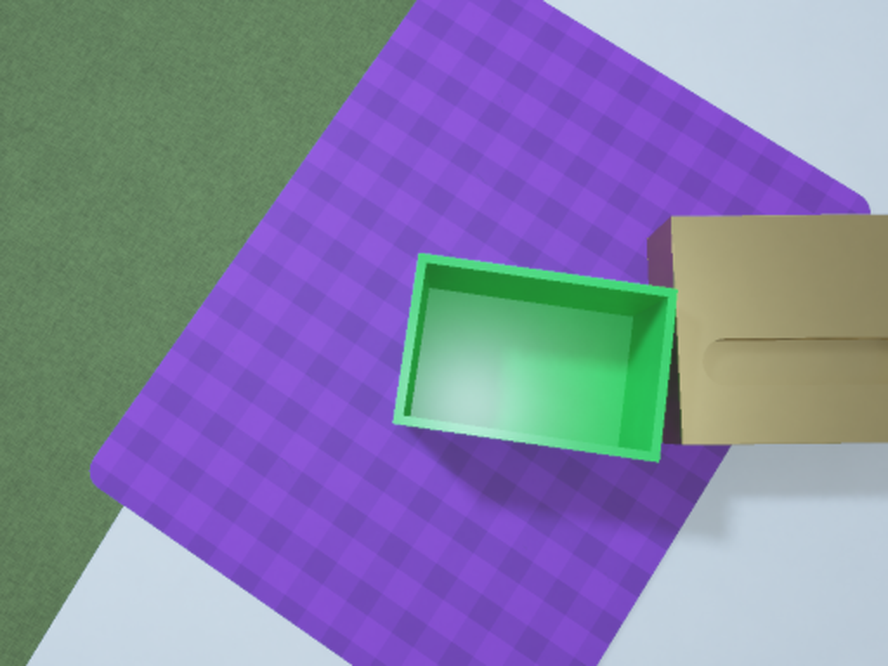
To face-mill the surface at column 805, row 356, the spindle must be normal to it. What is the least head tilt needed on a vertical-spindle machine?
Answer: Roughly 0°
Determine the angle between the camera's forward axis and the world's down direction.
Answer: Roughly 7°
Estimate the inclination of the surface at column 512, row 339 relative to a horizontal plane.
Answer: Roughly 0°
